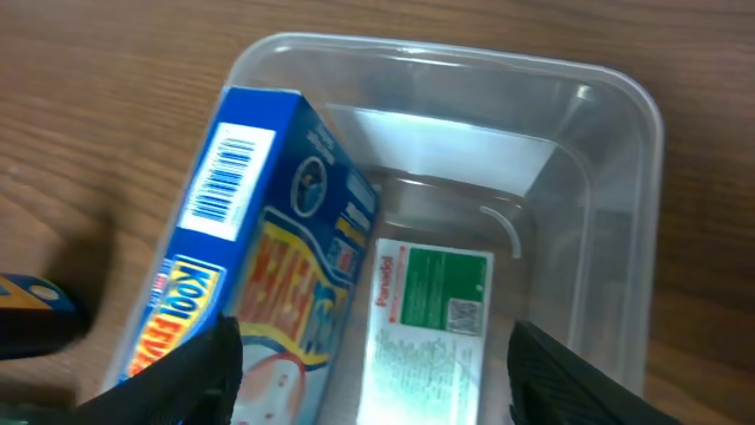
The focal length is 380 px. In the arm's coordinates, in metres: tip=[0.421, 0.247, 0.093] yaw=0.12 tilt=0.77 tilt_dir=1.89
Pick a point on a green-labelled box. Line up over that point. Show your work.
Green-labelled box: pixel (426, 320)
Spot straight below the gripper: (406, 346)
Offset right in the image: about 0.009 m
Offset up in the image: about 0.010 m
Image right, in the arm's axes = (cos(yaw), sin(yaw)) = (cos(0.12), sin(0.12)) = (0.993, 0.120)
Image up, in the arm's axes = (-sin(yaw), cos(yaw)) = (-0.120, 0.993)
Move = offset right * image right + offset up * image up = 0.009 * (0.993, 0.120) + 0.010 * (-0.120, 0.993) = (0.008, 0.011) m
Goal = tip + move = (0.421, 0.247) + (0.008, 0.011) = (0.429, 0.258) m
Length of the move = sqrt(0.008^2 + 0.011^2) = 0.014 m
Lined up to begin with (within 0.02 m)? 0.014 < 0.02, so yes
